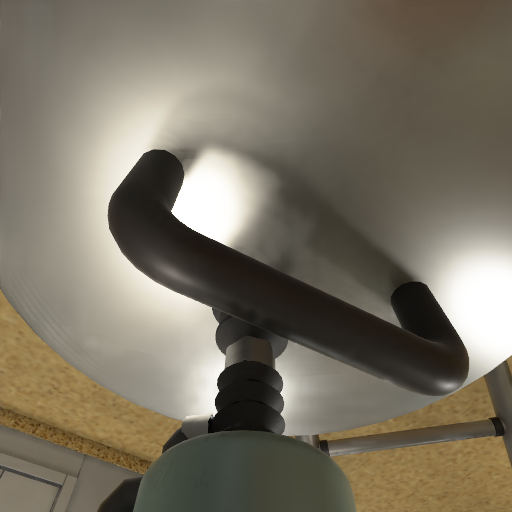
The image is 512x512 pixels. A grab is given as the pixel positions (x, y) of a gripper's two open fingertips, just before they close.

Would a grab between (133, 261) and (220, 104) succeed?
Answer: Yes

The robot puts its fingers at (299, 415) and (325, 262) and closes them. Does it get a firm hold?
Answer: No

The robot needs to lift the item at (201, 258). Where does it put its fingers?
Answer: [[358, 371], [405, 187]]

